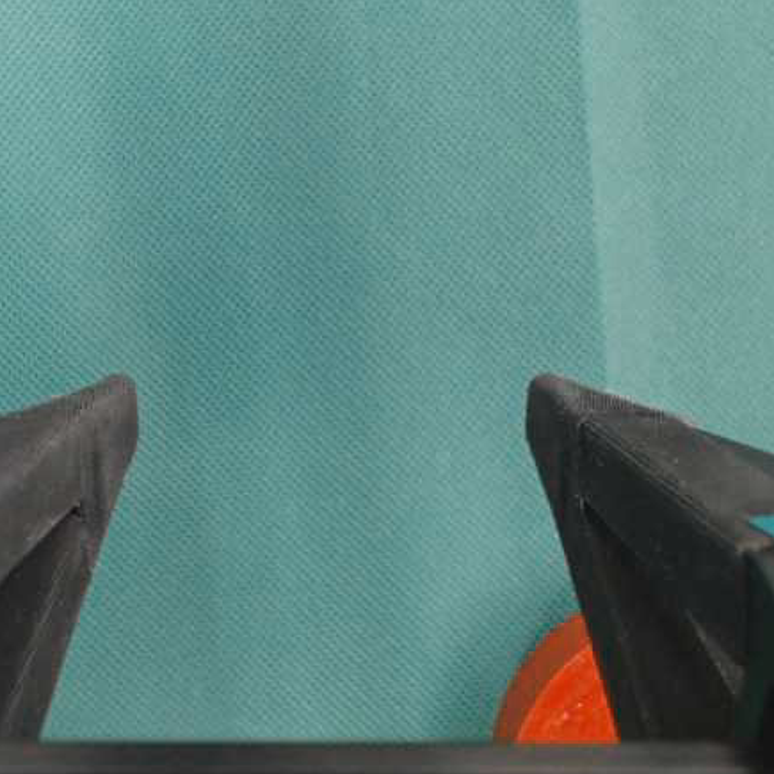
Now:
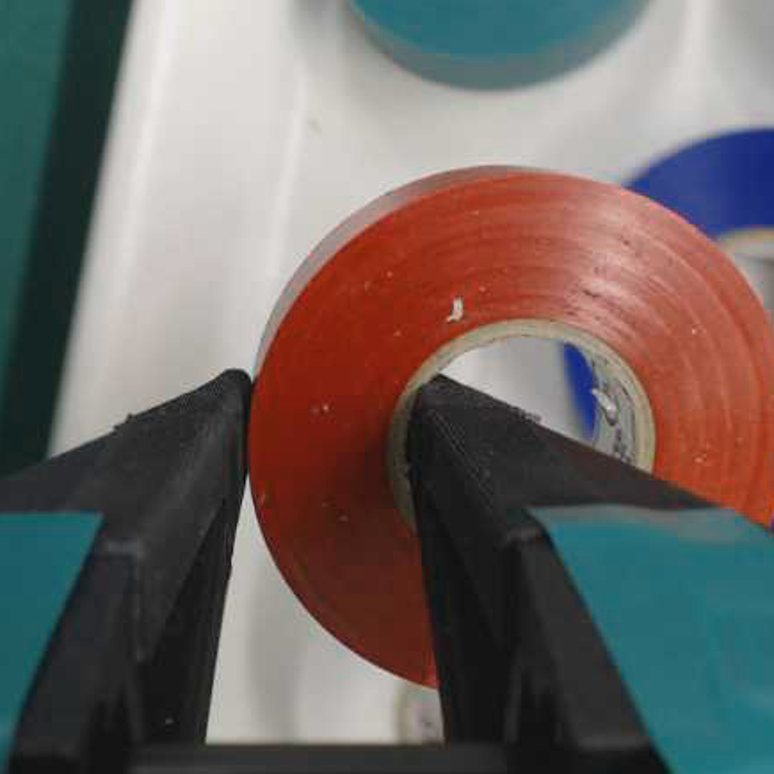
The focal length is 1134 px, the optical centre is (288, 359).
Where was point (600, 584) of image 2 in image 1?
on the gripper
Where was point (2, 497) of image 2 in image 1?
on the gripper
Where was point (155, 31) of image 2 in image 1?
out of view
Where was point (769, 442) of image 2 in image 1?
out of view
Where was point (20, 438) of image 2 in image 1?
out of view
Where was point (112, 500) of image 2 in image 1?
on the gripper
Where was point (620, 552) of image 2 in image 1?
on the gripper
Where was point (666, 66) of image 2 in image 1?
out of view
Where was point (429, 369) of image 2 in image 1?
moved
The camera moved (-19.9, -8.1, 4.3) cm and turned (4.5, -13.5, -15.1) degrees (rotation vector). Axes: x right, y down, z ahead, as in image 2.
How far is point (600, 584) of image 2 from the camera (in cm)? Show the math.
In image 1: it moves with the camera, so can't triangulate
Depth ≈ 9.0 cm
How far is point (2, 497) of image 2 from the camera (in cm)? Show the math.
In image 1: it moves with the camera, so can't triangulate
Depth ≈ 11.0 cm
